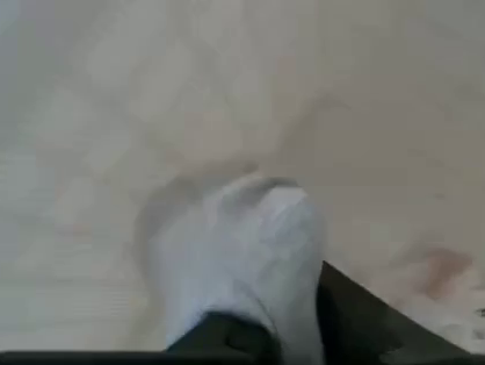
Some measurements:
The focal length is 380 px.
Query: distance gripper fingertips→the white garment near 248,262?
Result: Roughly 0.025 meters.
